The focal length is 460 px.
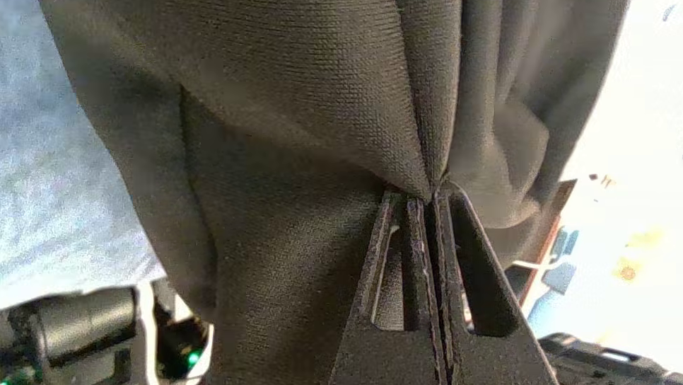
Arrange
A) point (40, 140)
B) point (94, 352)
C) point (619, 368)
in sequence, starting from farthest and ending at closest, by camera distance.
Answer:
point (94, 352) → point (619, 368) → point (40, 140)

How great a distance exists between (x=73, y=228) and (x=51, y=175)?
2.9 centimetres

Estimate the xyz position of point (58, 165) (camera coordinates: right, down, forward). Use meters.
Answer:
(-0.105, -0.010, 0.181)

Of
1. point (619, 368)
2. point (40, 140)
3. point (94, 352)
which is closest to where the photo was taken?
point (40, 140)

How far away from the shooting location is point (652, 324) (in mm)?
1367

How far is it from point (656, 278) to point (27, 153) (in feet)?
5.328

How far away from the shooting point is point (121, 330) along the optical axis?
67.9 cm

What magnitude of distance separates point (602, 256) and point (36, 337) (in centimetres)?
139.9

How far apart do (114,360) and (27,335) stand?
11.3 centimetres

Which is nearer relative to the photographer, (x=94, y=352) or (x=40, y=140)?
(x=40, y=140)

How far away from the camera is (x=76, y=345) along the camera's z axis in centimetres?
63.7

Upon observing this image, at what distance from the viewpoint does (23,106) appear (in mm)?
162

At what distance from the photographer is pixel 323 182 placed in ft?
0.436

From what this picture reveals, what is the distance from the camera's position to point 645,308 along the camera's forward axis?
137.2 cm

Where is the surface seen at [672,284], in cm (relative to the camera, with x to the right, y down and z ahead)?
(102.2, 28.4, 132.3)

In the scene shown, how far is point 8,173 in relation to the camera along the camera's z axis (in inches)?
6.73

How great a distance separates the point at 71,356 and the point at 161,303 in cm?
14.1

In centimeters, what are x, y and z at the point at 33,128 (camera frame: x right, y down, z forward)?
(-10.5, -2.2, 16.8)

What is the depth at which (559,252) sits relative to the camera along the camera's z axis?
1256 mm

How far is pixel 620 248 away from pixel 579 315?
267 mm

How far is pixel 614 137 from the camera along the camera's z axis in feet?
2.868

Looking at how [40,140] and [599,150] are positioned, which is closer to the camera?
[40,140]
